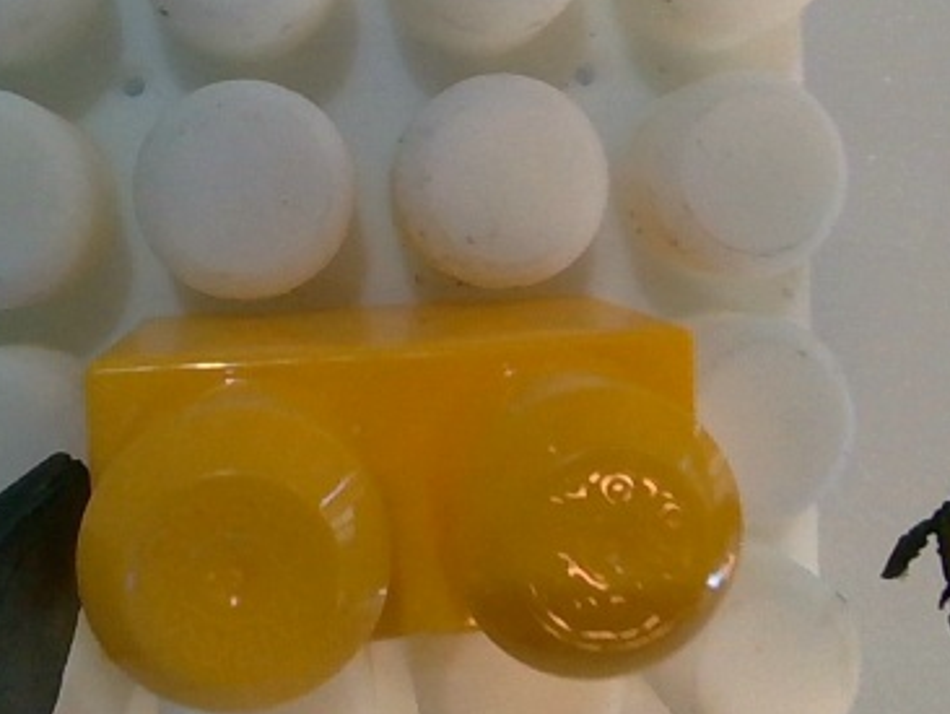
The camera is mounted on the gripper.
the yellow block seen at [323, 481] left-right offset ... Left by 1.7 centimetres
